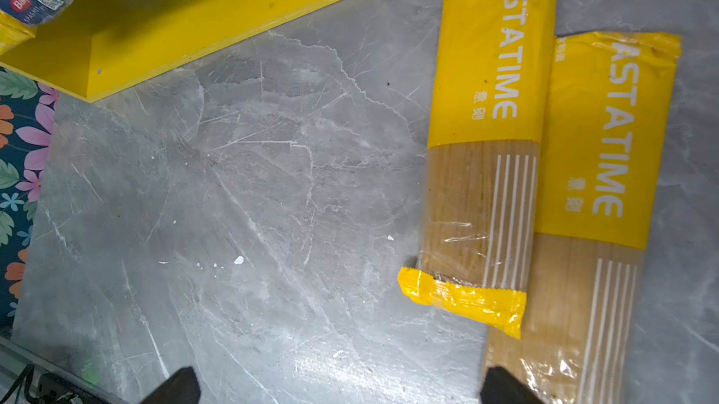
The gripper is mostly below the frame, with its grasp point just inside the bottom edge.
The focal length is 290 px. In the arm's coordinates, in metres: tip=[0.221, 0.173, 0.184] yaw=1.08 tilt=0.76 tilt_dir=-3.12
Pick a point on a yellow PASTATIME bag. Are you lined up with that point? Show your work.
Yellow PASTATIME bag: pixel (468, 277)
Going straight down, the gripper lands at: (421, 312)
Gap right in the image ≈ 0.039 m
Gap up in the image ≈ 0.029 m
Image right, in the arm's axes = (cos(yaw), sin(yaw)) = (cos(1.08), sin(1.08)) = (0.471, 0.882)
Image up, in the arm's axes = (-sin(yaw), cos(yaw)) = (-0.882, 0.471)
Move = gap right · image right + gap up · image up = 0.039 · (0.471, 0.882) + 0.029 · (-0.882, 0.471) = (-0.007, 0.048) m
Goal = tip + move = (0.221, 0.173) + (-0.007, 0.048) = (0.214, 0.221) m
Length of the move = √((-0.007)² + 0.048²) = 0.049 m
Lined up (within 0.02 m)? 0.049 ≥ 0.02, so no
